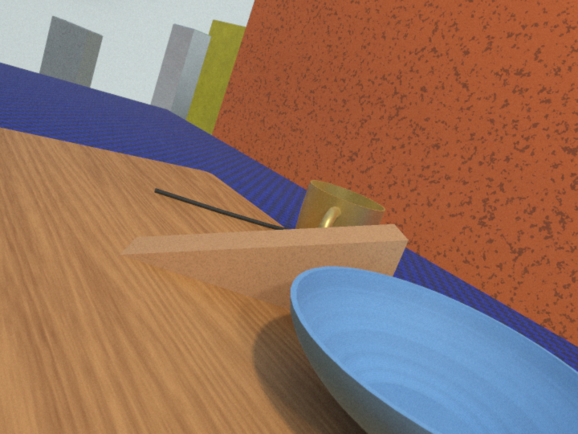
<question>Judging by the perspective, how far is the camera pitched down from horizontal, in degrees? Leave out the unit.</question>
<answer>13</answer>
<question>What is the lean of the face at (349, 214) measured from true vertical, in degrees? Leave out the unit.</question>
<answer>1</answer>
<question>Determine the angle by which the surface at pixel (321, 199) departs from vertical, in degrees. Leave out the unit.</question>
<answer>0</answer>
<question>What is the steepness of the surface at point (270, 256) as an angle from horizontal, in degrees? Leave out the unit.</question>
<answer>90</answer>
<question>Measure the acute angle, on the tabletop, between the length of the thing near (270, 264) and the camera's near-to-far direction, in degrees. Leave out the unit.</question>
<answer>84</answer>
